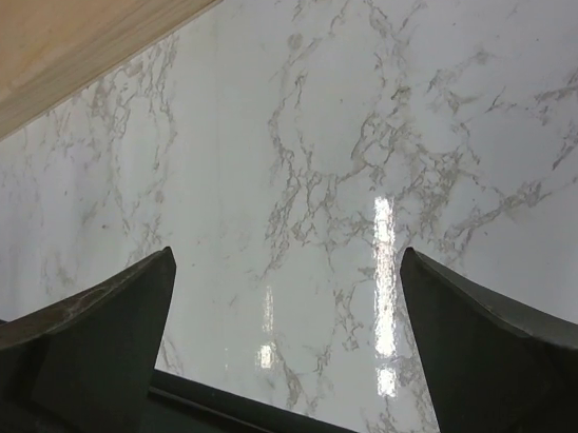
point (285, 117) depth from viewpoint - 313 mm
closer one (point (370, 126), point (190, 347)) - Point (370, 126)
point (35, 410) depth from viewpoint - 72 mm
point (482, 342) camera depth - 89 mm
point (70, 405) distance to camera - 83 mm
